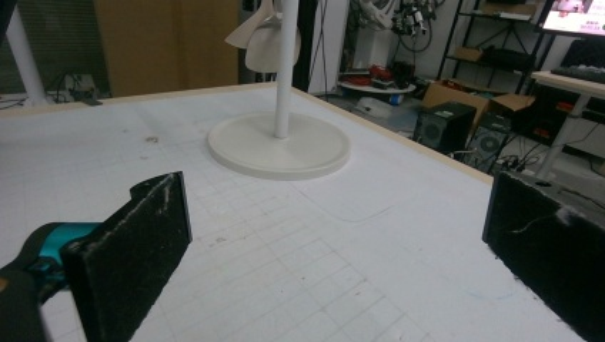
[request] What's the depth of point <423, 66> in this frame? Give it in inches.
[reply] Around 127.7 inches
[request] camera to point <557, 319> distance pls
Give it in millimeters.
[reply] Around 237 millimeters
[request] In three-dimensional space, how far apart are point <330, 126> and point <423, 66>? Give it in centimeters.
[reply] Around 315.9 centimeters
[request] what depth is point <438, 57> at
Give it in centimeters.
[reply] Around 310.2 centimeters
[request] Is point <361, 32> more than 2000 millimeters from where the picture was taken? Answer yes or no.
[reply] Yes
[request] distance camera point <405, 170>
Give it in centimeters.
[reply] Around 42.7 centimeters
